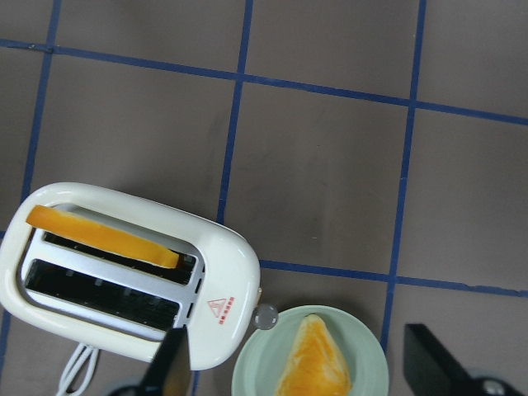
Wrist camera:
the small grey lever knob width across	2.3 cm
estimated depth of the small grey lever knob	35.3 cm
